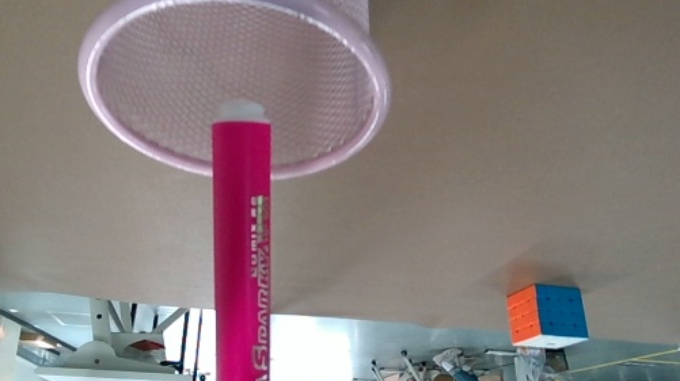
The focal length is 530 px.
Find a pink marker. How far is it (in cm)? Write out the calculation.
Location: (242, 270)
Edge pixels: (216, 320), (269, 320)
Apparent size = 269 - 216 = 53 px
True size ≈ 1.4 cm
Depth = focal length × true size / apparent size = 530 × 1.4 / 53 = 14.0 cm
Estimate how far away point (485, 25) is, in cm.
24.7
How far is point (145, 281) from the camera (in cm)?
64.6
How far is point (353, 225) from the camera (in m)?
0.465
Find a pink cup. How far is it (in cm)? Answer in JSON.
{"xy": [111, 26], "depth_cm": 12.6}
